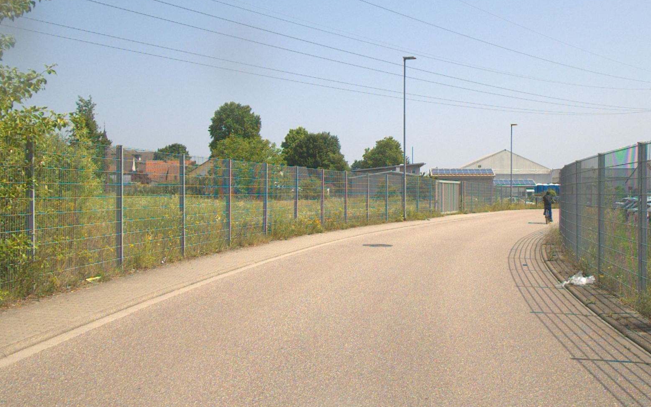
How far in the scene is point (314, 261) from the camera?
47.0 ft

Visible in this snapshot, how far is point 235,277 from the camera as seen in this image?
11.6m

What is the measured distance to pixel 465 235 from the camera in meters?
23.2

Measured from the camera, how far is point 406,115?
107ft

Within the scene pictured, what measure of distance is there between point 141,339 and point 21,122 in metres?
3.29

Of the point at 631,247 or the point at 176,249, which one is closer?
the point at 631,247

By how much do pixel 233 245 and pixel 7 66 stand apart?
333 inches

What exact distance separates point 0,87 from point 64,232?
7.14ft

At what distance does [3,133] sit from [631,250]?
8231 mm

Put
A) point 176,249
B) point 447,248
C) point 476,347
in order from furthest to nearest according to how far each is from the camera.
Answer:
point 447,248 → point 176,249 → point 476,347

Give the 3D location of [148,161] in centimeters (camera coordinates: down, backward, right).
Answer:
(-73, -1258, -324)

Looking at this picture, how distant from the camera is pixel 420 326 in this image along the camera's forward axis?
7.63 m

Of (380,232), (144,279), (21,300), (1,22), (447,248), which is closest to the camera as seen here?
(21,300)

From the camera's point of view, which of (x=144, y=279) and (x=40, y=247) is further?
(x=144, y=279)

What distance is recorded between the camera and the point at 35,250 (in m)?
9.10

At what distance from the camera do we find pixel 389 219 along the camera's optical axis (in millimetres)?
30917

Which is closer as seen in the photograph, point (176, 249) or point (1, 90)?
point (1, 90)

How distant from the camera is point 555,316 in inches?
328

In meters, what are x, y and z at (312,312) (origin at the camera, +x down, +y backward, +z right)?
(1.30, -8.50, -0.17)

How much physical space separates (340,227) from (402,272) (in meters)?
12.3

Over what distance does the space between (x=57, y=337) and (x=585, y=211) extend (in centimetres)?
970

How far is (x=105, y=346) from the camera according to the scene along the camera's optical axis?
6646 mm

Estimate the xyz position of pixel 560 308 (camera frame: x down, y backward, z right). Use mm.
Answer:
(1335, -8893, 3109)
